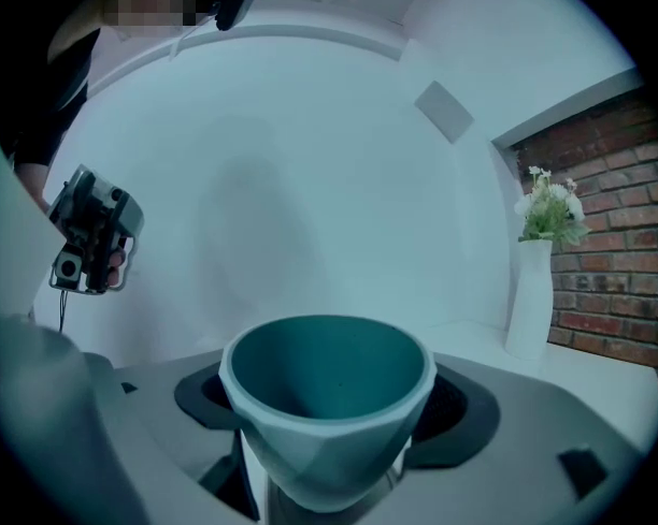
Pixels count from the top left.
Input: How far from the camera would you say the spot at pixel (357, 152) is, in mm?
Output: 389 millimetres from the camera.
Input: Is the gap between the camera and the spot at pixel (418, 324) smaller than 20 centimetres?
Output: No
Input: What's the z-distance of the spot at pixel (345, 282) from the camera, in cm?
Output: I'd estimate 37.9 centimetres.
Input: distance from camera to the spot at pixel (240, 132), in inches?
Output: Estimated at 13.2 inches.
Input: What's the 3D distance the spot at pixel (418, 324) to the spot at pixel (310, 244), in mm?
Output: Estimated: 377 millimetres.
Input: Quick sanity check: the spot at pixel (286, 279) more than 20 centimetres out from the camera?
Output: Yes
